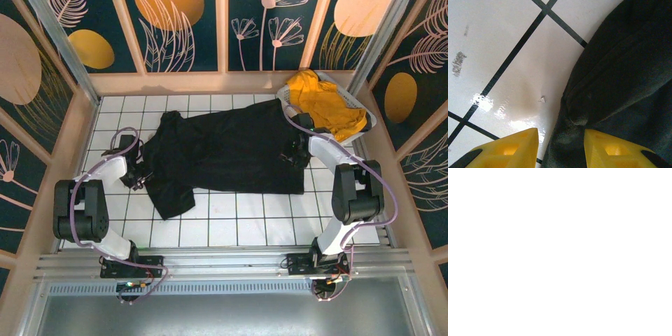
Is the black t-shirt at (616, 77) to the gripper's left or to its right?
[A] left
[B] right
[B]
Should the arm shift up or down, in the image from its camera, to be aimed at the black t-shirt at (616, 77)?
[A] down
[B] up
[B]
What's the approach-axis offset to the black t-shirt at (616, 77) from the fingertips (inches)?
0.7 inches.
